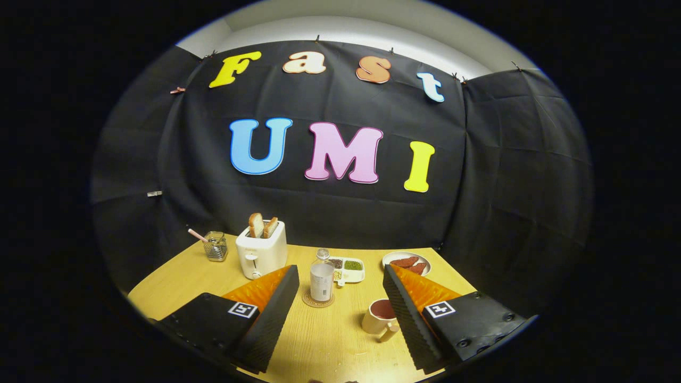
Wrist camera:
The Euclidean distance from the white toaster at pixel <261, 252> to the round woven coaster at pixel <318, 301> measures 214 millimetres.
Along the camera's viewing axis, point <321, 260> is 359 millimetres out.
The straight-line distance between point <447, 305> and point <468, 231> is 1128 millimetres.
